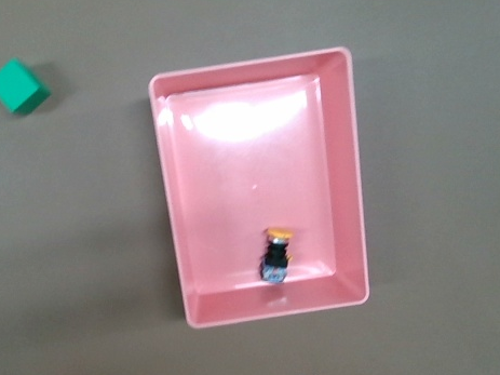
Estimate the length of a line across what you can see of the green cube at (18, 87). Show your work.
True span ≈ 5.5 cm
Endpoints: (3, 103), (33, 73)
Apparent span = sqrt((33 - 3)^2 + (103 - 73)^2) = 42 px
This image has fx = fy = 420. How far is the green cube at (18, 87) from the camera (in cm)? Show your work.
Distance from the camera = focal length * true span / apparent span = 420 * 5.5 / 42 = 55.0 cm
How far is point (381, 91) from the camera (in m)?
0.60
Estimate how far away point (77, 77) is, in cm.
59.0
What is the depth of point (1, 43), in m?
0.58
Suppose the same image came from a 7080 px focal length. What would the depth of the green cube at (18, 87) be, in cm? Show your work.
Distance from the camera = focal length * true span / apparent span = 7080 * 5.5 / 42 = 927.1 cm
